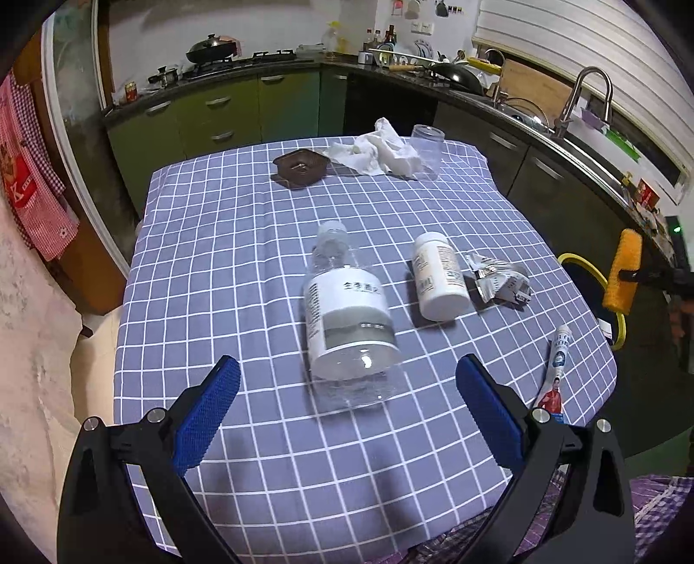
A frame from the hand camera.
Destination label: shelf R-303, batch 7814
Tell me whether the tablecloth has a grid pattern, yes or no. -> Yes, it does.
depth of the small tube at (x=555, y=369)
No need to be exact. Don't use digits. -> nineteen centimetres
Estimate depth: the crumpled wrapper at (x=499, y=282). No need to be exact. Don't use digits. -> twenty-four centimetres
What is the depth value of the surface at (x=448, y=173)? No need to be exact. Don't use digits. -> forty-four centimetres
Does the blue checked cloth at (x=217, y=260) fall at a range of less than 21 centimetres from the camera? -> no
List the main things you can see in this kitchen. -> I can see a checked tablecloth on a table, a clear bottle, a white pill bottle, a crumpled wrapper, a small tube, white tissue, a brown dish, a yellow-rimmed bin, green cabinets, pans and a faucet.
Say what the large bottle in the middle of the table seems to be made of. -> It seems to be made of clear plastic.
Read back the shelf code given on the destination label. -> R-303
